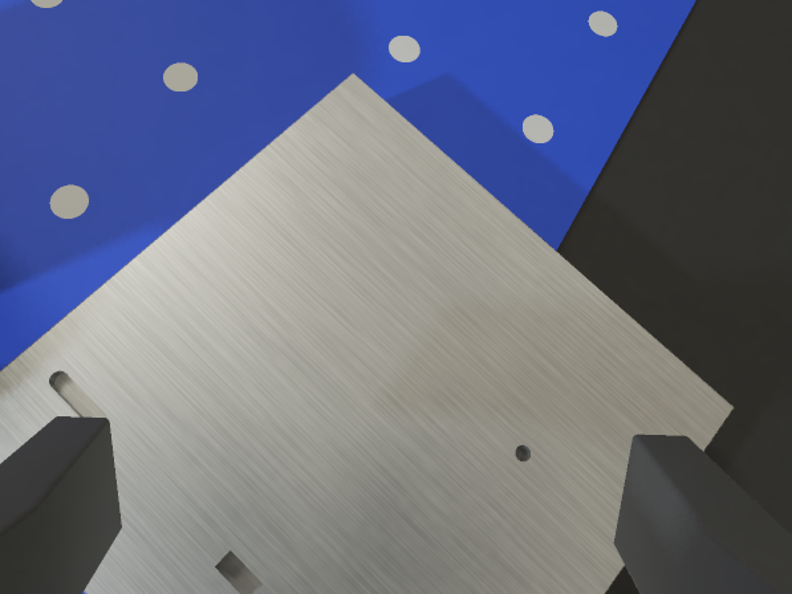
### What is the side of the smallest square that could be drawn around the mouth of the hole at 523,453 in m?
0.004

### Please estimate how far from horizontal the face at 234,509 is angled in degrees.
0

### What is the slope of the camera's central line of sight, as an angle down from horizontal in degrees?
72

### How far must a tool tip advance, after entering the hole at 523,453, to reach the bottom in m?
0.007

